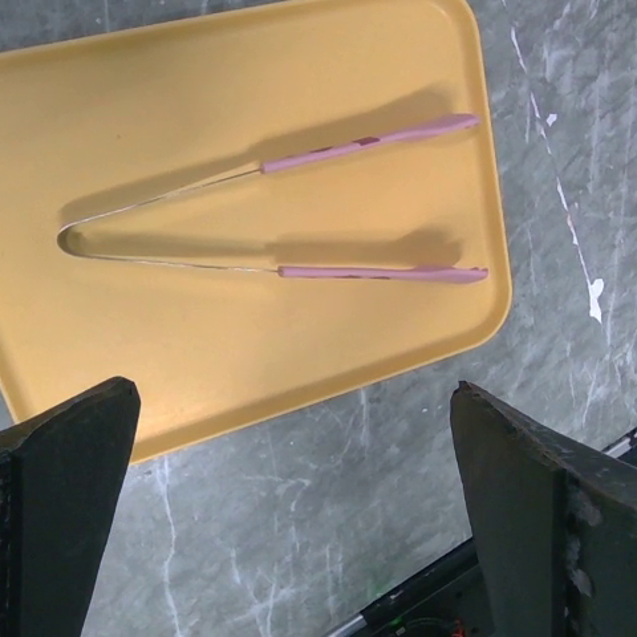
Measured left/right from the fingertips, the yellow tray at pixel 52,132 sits 0.13 meters left.
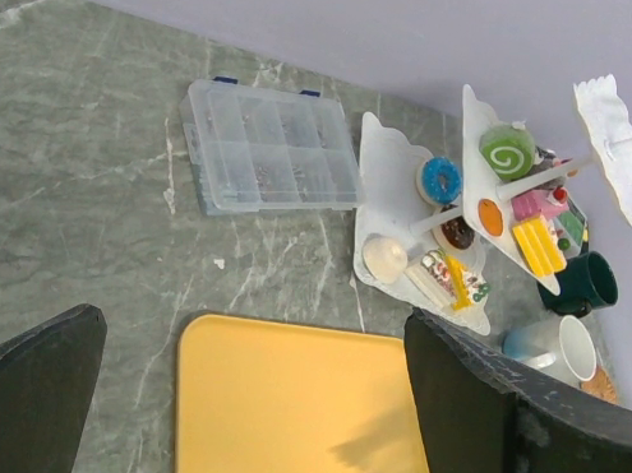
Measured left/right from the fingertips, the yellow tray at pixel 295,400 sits 0.03 meters right.
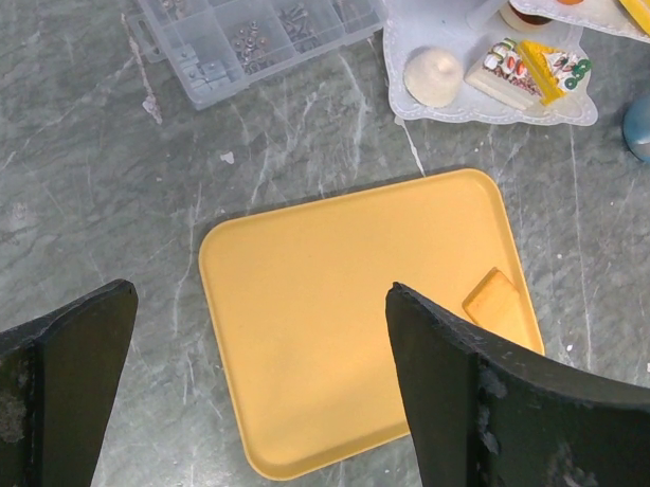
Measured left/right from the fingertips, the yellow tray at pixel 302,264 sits 0.03 meters right.
